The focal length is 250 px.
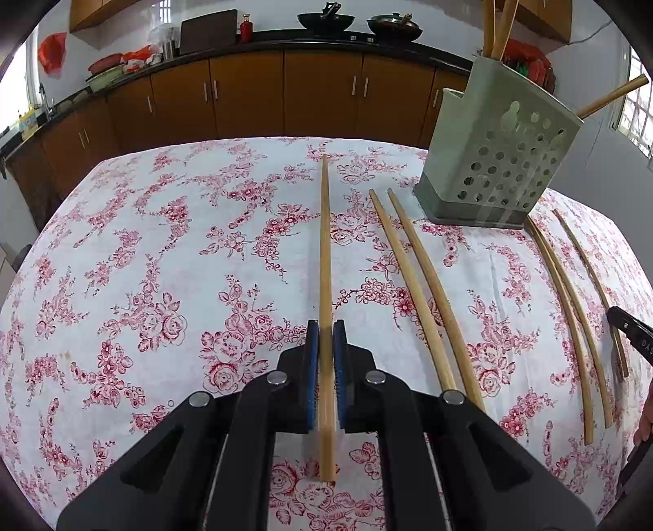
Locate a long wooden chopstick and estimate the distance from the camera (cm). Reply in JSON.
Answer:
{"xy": [325, 253], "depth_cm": 15.7}

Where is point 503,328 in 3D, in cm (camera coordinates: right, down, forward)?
(11.7, 4.1, 13.2)

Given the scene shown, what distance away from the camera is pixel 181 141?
1.141 metres

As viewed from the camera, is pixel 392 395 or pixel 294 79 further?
pixel 294 79

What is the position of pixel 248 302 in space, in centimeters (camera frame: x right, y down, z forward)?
(-4.3, 2.1, 13.5)

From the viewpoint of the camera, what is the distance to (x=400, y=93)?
100.2 centimetres

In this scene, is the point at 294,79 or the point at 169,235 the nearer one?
the point at 169,235

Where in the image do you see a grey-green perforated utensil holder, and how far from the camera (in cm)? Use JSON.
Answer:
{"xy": [496, 157], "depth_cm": 14.3}

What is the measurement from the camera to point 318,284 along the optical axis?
0.481 feet

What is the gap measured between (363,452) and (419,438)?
5.9cm

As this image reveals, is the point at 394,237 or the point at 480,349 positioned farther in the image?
the point at 394,237

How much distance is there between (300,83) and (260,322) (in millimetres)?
1235

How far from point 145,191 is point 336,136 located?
3.937 feet

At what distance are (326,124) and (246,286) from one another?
1.252 metres

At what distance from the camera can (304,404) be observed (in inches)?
2.48

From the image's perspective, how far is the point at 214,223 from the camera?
0.570 feet

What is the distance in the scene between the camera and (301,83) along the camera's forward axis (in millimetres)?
972

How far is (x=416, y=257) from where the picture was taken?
16.7 cm

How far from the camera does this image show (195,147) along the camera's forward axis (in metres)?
0.252
